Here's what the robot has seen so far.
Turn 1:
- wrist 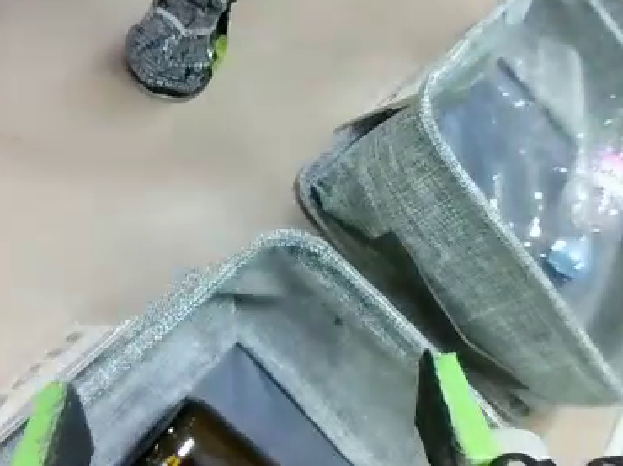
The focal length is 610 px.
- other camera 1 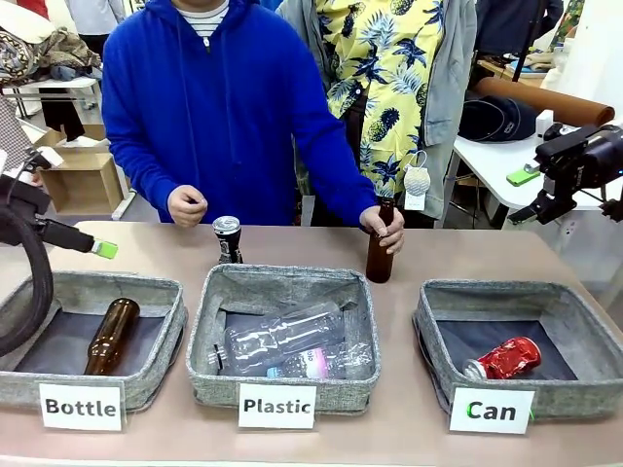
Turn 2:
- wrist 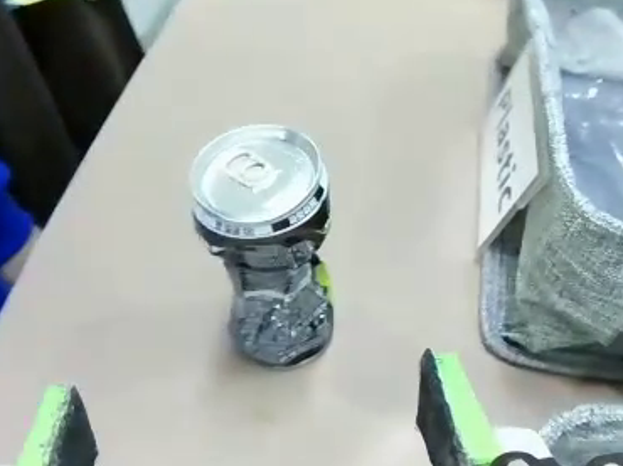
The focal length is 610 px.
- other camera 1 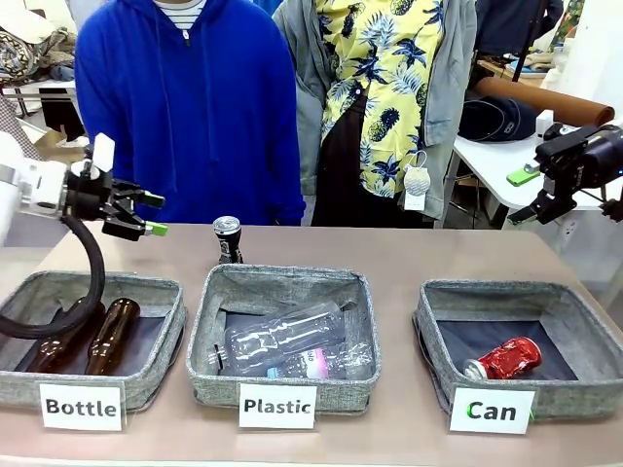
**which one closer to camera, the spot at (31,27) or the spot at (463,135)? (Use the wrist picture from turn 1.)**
Checking the spot at (31,27) against the spot at (463,135), the one with less depth is the spot at (31,27).

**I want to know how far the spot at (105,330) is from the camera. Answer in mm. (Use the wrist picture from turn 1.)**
The scene depth at the spot at (105,330) is 294 mm.

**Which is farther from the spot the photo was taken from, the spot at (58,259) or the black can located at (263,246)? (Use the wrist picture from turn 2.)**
Of the spot at (58,259) and the black can located at (263,246), the more distant from the viewpoint is the spot at (58,259).

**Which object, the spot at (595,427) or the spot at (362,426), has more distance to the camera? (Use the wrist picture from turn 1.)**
Out of the spot at (595,427) and the spot at (362,426), the one further from the camera is the spot at (595,427).

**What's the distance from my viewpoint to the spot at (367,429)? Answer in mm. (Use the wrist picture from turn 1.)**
The camera sees the spot at (367,429) at a depth of 328 mm.

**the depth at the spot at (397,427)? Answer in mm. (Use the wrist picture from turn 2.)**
The range from the camera to the spot at (397,427) is 297 mm.

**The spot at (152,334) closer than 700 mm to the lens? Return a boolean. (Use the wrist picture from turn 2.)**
true

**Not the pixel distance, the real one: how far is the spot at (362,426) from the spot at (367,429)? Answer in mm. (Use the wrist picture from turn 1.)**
distance from the spot at (362,426) to the spot at (367,429) is roughly 4 mm

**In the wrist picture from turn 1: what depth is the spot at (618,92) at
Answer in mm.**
The spot at (618,92) appears at a camera distance of 475 mm.

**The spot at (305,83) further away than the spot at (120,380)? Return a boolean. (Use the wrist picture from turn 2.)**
true

